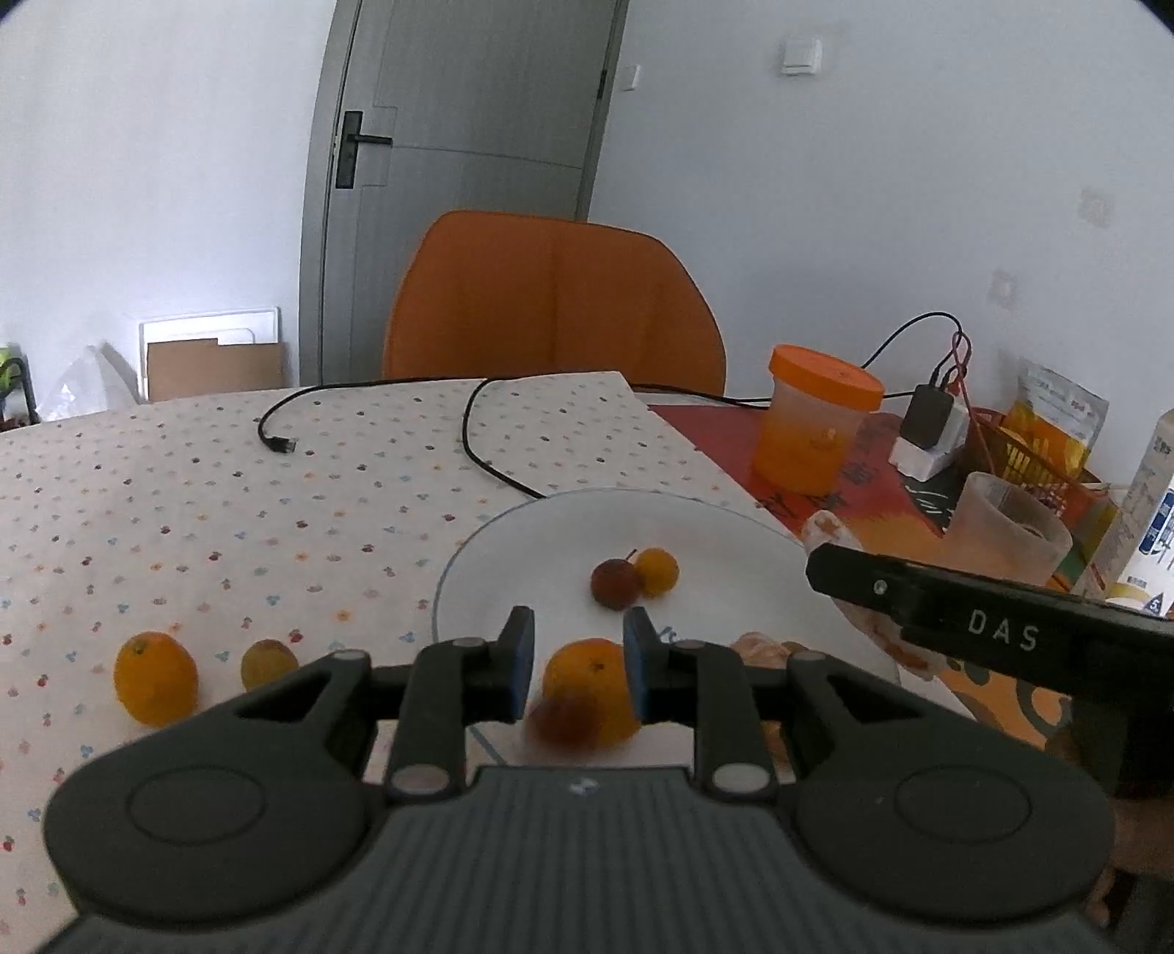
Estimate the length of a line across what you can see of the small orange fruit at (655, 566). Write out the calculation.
Actual size ~ 2.5 cm
Edge pixels: (650, 548), (665, 594)
Size in the image = sqrt((665 - 650)**2 + (594 - 548)**2) = 48 px
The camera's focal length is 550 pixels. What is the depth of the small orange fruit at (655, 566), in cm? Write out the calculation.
Depth = focal length * actual size / size in the image = 550 * 2.5 / 48 = 28.6 cm
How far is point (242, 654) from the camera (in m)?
0.204
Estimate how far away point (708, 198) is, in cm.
113.3
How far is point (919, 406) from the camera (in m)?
0.526
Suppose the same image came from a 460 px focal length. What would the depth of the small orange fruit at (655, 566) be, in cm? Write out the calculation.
Depth = focal length * actual size / size in the image = 460 * 2.5 / 48 = 24.0 cm
